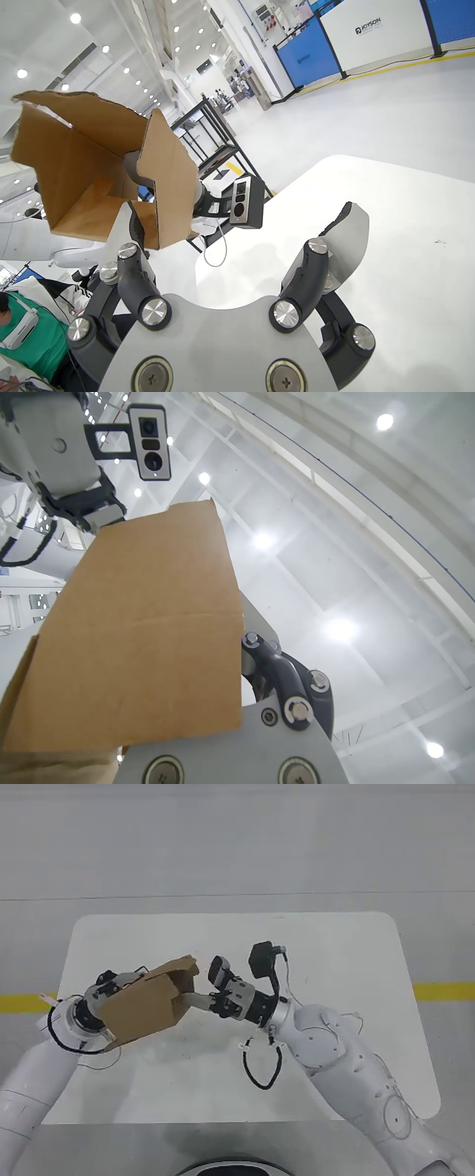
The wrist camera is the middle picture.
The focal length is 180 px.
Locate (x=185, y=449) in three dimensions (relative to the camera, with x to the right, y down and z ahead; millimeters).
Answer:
(-2080, -6488, 7755)

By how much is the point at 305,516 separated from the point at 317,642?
4432mm

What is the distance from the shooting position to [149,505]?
832.5cm

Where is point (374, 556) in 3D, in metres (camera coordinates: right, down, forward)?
(4.304, -1.113, 5.175)

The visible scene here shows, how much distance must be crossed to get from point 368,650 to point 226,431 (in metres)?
9.697

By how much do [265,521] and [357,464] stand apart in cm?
316.9

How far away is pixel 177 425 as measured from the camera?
24.534ft

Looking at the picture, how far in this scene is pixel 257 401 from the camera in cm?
563.9

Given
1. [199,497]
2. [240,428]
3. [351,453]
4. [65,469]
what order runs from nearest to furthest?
[65,469]
[351,453]
[240,428]
[199,497]

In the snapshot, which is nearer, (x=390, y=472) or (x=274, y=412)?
(x=390, y=472)

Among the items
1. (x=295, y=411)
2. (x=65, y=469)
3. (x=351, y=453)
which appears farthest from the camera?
(x=295, y=411)

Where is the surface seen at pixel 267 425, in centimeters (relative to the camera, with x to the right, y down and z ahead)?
(109.9, -499.0, 504.9)

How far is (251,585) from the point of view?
7.159 metres

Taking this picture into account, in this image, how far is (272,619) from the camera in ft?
22.539

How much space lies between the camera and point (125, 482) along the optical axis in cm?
788.8

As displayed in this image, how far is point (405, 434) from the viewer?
3.524 m

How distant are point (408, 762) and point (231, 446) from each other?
13.464 m

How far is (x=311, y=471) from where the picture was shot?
4890 millimetres

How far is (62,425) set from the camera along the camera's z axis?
94 mm

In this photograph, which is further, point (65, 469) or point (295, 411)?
point (295, 411)

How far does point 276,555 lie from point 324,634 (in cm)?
325.9

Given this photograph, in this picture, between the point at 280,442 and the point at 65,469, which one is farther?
the point at 280,442

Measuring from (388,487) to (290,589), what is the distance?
3905 millimetres
